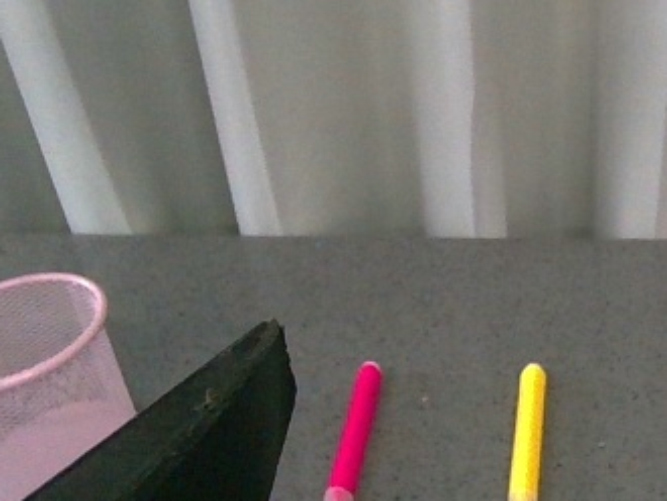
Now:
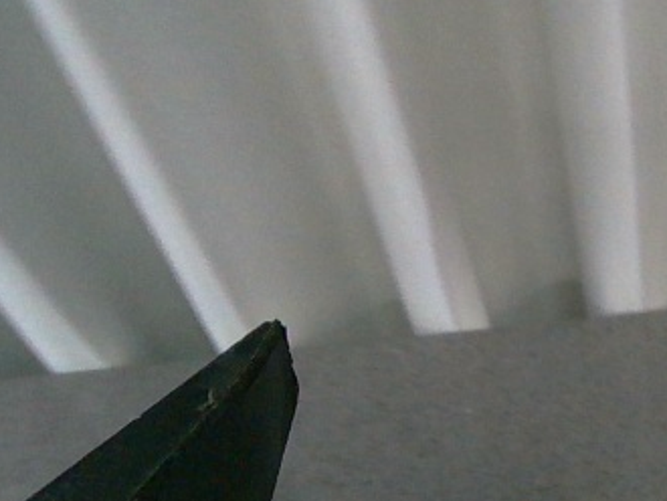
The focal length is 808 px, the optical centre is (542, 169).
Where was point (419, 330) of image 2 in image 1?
[441, 233]
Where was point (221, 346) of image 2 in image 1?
[246, 225]
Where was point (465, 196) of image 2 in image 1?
[506, 96]
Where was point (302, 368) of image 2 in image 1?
[323, 251]
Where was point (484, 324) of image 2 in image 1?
[503, 234]
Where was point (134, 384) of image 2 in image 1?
[157, 248]
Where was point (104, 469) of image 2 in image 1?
on the gripper
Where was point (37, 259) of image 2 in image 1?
[95, 101]
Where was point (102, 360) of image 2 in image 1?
[129, 226]
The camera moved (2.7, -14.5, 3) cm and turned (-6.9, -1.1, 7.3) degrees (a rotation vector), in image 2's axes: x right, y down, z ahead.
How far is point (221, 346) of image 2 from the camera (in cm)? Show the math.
Same point in image 1: (246, 225)
Lens distortion: small
Without the rotation = (246, 225) rotated by (6.9, 1.1, -7.3) degrees = (268, 164)
Shift in y = 164 − 346 = -182 px
Pixels from centre = 164 − 169 = -5 px
Depth = (focal length × move down − pixels from centre × move ahead) ÷ shift = (808 × (-14.5) − (-5) × 3) ÷ (-182) = (-11716 − (-15)) ÷ (-182) = -11701 ÷ (-182) = 64.3 cm
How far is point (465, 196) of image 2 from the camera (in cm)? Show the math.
Same point in image 1: (506, 96)
Lens distortion: small
Without the rotation = (506, 96) rotated by (6.9, 1.1, -7.3) degrees = (506, 1)
Shift in y = 1 − 196 = -195 px
Pixels from centre = 1 − 169 = -168 px
Depth = (focal length × move down − pixels from centre × move ahead) ÷ shift = (808 × (-14.5) − (-168) × 3) ÷ (-195) = (-11716 − (-504)) ÷ (-195) = -11212 ÷ (-195) = 57.5 cm
